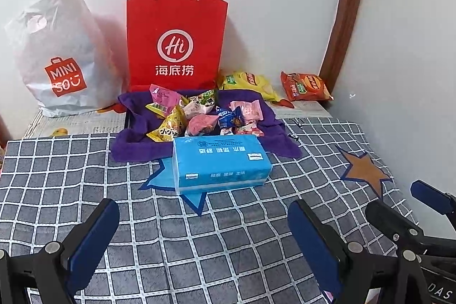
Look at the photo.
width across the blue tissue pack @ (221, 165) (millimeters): 92
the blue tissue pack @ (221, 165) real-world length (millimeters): 157
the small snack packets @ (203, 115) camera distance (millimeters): 444
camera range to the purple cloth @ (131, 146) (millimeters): 380
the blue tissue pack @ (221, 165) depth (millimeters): 338
